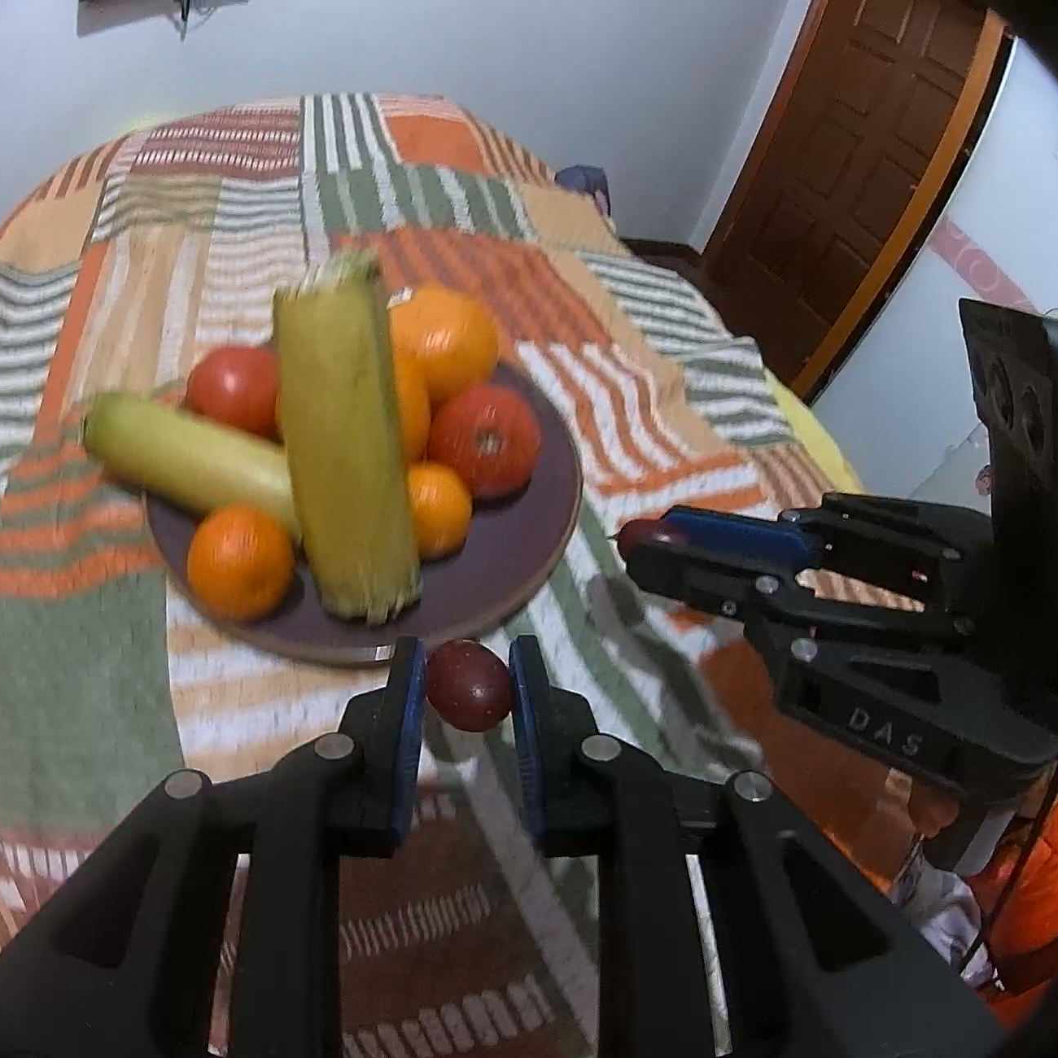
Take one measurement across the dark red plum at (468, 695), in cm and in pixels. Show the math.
True span ≈ 2.1 cm
Opposite edges: (468, 640), (468, 732)
Span in pixels = 732 - 640 = 92 px
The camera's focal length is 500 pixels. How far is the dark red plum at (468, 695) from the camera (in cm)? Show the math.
Depth = focal length × true span / span in pixels = 500 × 2.1 / 92 = 11.4 cm
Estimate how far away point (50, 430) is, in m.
0.200
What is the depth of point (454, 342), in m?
0.207
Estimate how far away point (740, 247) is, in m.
1.642
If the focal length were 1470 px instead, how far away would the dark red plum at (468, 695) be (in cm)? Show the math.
Depth = focal length × true span / span in pixels = 1470 × 2.1 / 92 = 33.6 cm
